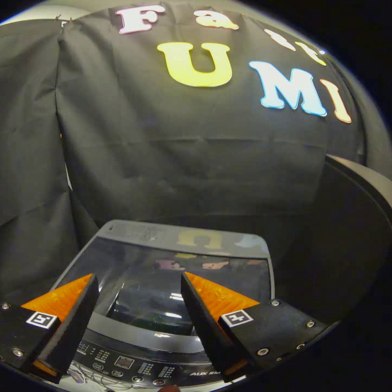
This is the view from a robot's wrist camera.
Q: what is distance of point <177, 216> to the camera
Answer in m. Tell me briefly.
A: Depth: 0.615 metres.
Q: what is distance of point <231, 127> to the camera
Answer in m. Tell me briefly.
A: It's roughly 0.525 metres from the lens.
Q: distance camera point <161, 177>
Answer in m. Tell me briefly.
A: Looks like 0.557 metres.
